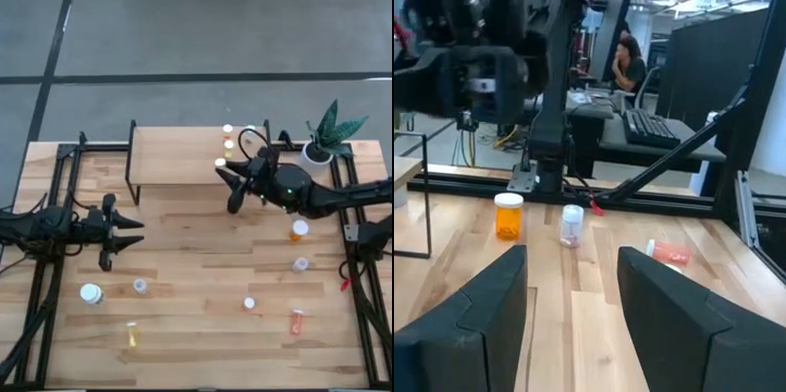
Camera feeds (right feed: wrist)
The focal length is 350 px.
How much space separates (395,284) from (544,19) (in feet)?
1.334

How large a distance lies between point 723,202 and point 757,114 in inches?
6.81

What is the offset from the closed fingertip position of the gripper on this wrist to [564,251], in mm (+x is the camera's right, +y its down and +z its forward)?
(-36, 66, 439)

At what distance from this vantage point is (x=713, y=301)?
0.237ft

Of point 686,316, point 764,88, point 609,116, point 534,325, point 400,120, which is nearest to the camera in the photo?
point 686,316

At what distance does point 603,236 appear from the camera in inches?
23.98

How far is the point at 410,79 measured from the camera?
0.269 metres

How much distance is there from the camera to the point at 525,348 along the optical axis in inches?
14.05

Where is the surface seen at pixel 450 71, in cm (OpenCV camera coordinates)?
(-11.6, -10.4, 28.0)

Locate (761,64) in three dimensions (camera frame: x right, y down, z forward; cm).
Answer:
(28.5, -22.1, 63.5)

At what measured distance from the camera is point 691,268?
554mm

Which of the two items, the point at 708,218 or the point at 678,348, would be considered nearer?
the point at 678,348

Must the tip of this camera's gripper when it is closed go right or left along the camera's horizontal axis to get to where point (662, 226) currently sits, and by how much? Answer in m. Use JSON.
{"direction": "right", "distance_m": 0.135}

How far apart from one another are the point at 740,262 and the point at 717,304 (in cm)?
56.8

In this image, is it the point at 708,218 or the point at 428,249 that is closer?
the point at 428,249

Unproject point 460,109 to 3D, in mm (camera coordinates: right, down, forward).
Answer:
(-113, -76, 295)

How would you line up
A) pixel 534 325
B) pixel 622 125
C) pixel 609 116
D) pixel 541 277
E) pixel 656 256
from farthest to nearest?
pixel 622 125
pixel 609 116
pixel 656 256
pixel 541 277
pixel 534 325

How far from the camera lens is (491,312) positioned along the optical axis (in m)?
0.063

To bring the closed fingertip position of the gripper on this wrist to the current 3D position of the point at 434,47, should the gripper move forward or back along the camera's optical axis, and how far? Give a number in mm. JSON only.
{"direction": "forward", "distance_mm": 191}

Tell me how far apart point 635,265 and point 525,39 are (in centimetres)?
36.5

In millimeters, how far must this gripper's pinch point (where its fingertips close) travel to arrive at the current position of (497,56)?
218

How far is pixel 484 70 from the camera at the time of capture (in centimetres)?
28.0

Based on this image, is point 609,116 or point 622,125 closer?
point 609,116

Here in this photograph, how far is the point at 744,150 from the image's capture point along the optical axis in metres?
0.697

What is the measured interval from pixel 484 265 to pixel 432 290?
0.271 feet

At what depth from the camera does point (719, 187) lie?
2.393 ft
